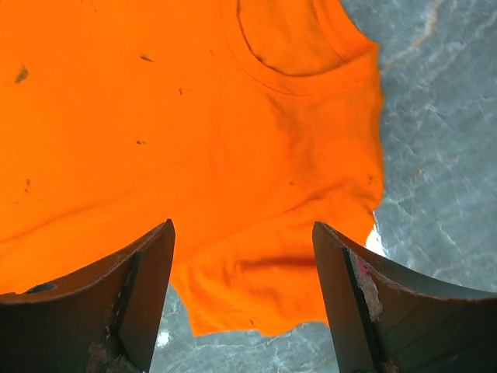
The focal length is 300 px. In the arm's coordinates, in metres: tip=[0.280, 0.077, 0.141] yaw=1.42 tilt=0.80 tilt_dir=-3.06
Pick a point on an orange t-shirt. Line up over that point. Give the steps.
Orange t-shirt: pixel (221, 116)
Where the gripper would land: (277, 197)
Gap right in the picture ≈ -0.051 m
Gap up in the picture ≈ 0.073 m
Picture right, in the arm's axes = (cos(yaw), sin(yaw)) = (cos(1.42), sin(1.42)) = (0.150, 0.989)
Picture up, in the arm's axes = (-sin(yaw), cos(yaw)) = (-0.989, 0.150)
Move = gap right * picture right + gap up * picture up = -0.051 * (0.150, 0.989) + 0.073 * (-0.989, 0.150) = (-0.080, -0.039) m
Goal = tip + move = (0.280, 0.077) + (-0.080, -0.039) = (0.200, 0.038) m
Distance to move = sqrt((-0.080)^2 + (-0.039)^2) = 0.089 m
Lined up already (within 0.02 m)? 0.089 >= 0.02, so no
